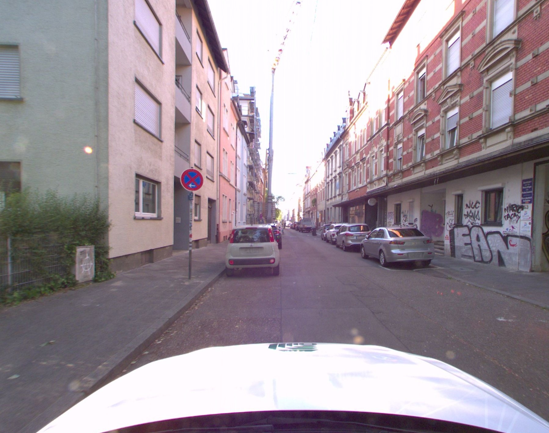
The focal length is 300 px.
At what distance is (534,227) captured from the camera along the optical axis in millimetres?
8561

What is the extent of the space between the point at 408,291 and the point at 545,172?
625 cm

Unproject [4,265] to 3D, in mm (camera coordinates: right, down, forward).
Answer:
(-4288, 781, 4904)

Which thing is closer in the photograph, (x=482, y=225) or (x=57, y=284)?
(x=57, y=284)

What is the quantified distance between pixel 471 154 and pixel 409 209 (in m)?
5.78

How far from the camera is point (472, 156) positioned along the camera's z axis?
1163 cm

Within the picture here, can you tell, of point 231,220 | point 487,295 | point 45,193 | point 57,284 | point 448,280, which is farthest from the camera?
point 231,220

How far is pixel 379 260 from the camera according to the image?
10974 millimetres

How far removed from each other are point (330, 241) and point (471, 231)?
15612 millimetres

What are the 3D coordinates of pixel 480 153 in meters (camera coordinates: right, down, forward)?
(7.98, -2.38, 11.16)

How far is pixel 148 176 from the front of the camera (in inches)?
384

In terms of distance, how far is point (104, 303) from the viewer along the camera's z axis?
5.25 metres

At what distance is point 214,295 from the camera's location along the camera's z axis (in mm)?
6484

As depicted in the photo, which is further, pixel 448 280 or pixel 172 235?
pixel 172 235

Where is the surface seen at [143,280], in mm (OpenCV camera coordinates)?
(-3188, 1552, 7349)

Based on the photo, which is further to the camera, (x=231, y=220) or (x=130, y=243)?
(x=231, y=220)

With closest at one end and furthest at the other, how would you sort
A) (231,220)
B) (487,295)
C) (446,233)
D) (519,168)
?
(487,295) → (519,168) → (446,233) → (231,220)

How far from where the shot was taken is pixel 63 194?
7.54m

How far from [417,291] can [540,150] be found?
5.23 meters

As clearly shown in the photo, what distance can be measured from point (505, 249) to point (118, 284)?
11769 mm

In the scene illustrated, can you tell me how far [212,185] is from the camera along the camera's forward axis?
1929 centimetres

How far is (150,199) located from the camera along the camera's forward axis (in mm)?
11954

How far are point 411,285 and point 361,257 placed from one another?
6.39 meters
